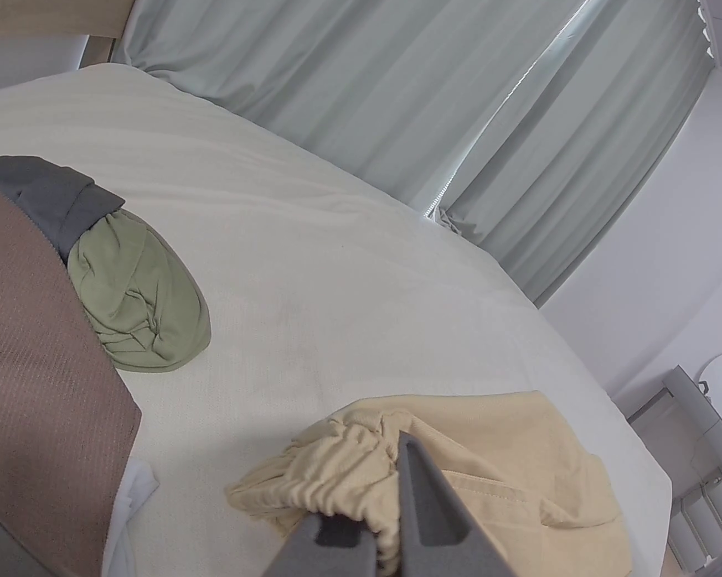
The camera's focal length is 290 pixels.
Depth to point x=534, y=227, please.

~61.4 inches

what depth is point x=437, y=289 at

~23.7 inches

Please tell me the depth of point x=483, y=259 as seen from the camera.

~51.7 inches

Which is closest to the camera between point x=383, y=181 and point x=132, y=332?

Point x=132, y=332

